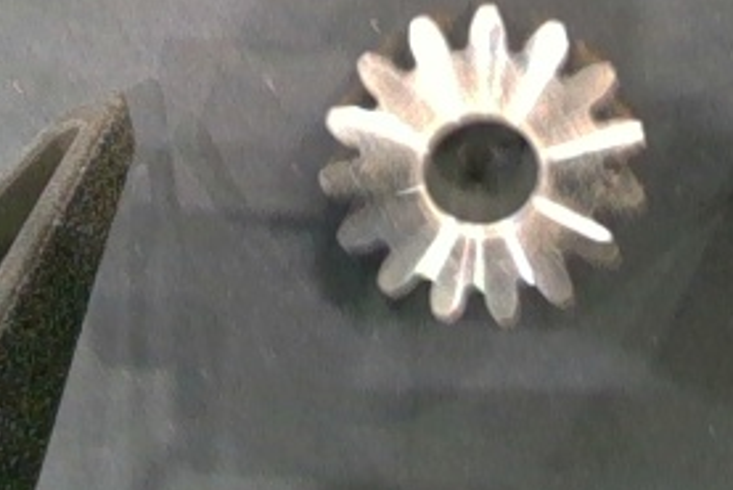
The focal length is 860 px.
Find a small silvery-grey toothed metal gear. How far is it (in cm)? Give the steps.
Location: (480, 178)
Endpoints: (476, 288), (490, 5)
Size in the image = √((490 − 476)² + (288 − 5)²) = 283 px
Real size ≈ 3.9 cm
Distance from the camera = focal length × real size ÷ size in the image = 860 × 3.9 ÷ 283 = 11.9 cm
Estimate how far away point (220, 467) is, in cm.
15.5
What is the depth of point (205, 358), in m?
0.150
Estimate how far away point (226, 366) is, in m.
0.150
